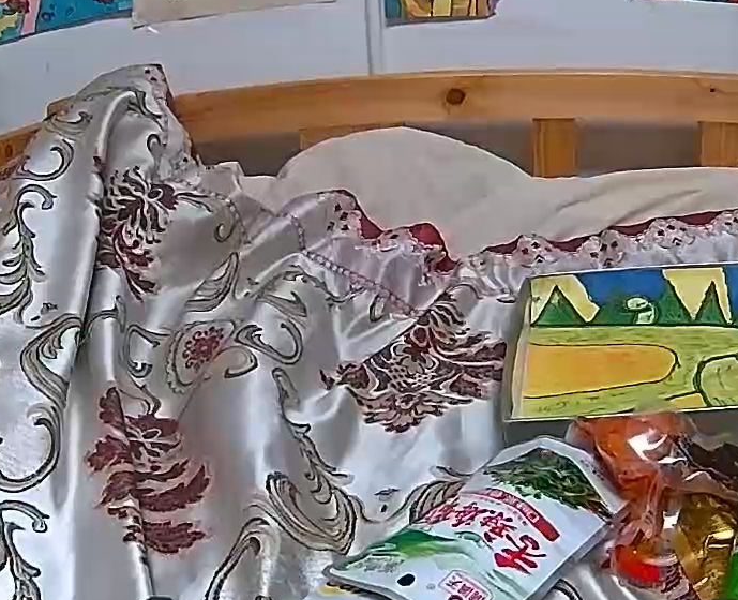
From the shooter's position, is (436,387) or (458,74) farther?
(458,74)

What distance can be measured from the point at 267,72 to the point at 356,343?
43.1 centimetres

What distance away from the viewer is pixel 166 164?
30.10 inches

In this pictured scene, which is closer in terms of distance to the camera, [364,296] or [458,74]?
[364,296]

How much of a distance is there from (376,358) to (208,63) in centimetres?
52.4

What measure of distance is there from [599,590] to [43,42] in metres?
0.951

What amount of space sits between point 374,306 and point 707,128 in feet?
1.432

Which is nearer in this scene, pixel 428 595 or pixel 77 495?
pixel 428 595

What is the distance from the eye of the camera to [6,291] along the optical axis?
0.518 meters

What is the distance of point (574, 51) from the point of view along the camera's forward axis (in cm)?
87.6

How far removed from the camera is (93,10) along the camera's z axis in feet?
3.070

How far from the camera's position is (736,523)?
0.376 m

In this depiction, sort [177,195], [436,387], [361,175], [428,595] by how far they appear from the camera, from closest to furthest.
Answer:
[428,595] → [436,387] → [177,195] → [361,175]

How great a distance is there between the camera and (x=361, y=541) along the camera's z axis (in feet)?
1.336

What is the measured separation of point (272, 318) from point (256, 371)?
0.088 meters

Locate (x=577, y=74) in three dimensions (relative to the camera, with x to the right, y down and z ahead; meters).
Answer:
(0.223, -0.253, 0.829)

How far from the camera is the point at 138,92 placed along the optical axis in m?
0.766

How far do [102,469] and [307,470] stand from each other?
12.1cm

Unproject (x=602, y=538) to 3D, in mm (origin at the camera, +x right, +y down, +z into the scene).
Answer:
(114, 116, 365)

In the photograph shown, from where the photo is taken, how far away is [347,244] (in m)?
0.742

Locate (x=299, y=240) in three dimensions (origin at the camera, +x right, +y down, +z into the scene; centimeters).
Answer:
(-6.5, -5.6, 73.6)

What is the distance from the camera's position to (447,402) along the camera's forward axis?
550mm

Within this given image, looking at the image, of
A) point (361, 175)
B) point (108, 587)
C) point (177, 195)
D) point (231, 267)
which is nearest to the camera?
point (108, 587)
